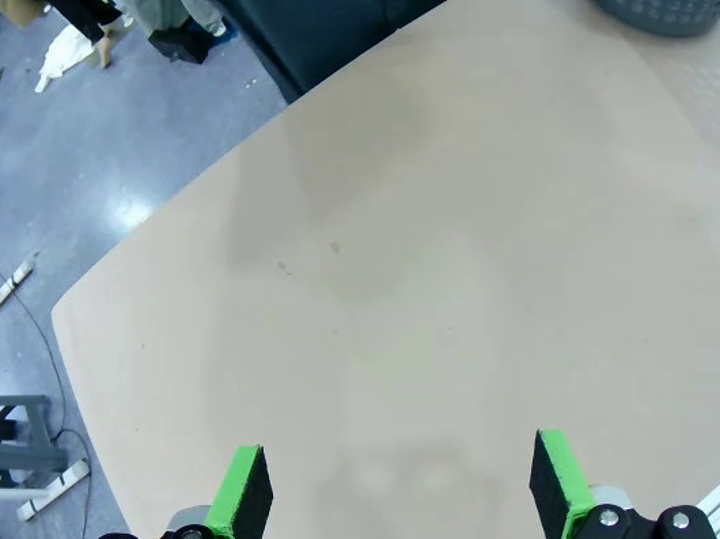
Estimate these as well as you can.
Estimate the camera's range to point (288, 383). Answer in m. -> 0.457 m
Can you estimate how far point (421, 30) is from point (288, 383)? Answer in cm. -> 42.2 cm
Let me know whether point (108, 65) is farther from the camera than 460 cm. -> No
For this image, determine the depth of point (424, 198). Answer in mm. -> 471 mm
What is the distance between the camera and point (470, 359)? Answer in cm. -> 41.8 cm
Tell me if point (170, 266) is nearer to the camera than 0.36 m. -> No
